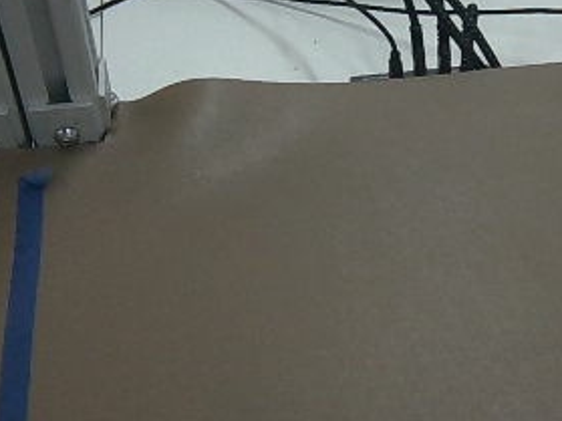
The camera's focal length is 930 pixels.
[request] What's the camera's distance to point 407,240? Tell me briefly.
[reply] Point 407,240 is at a depth of 38.4 centimetres.
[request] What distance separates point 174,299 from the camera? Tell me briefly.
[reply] Relative to the camera, point 174,299 sits at a depth of 37.0 centimetres.
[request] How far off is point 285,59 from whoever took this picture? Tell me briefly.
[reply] The distance from the camera to point 285,59 is 63.3 centimetres.
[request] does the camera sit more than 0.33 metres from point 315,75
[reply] yes
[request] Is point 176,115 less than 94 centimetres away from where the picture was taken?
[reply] yes
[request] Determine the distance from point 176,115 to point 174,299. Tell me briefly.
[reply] Straight-line distance, point 176,115 to point 174,299: 10.0 centimetres.
